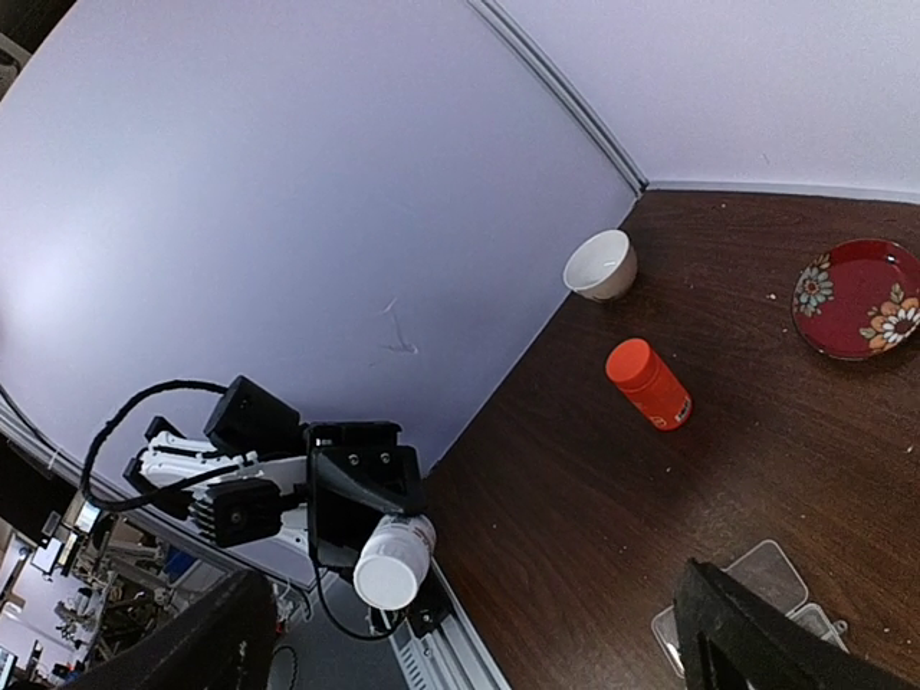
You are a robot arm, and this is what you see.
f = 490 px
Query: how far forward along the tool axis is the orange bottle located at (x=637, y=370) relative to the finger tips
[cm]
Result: 33.9 centimetres more.
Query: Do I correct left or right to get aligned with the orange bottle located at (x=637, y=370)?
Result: Should be right.
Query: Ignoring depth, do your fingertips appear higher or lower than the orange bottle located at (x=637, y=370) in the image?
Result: In the image, the fingertips appear lower than the orange bottle located at (x=637, y=370).
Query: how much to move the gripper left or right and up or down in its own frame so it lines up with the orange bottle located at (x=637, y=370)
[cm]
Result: It's 16.2 centimetres to the right and 11.9 centimetres down.
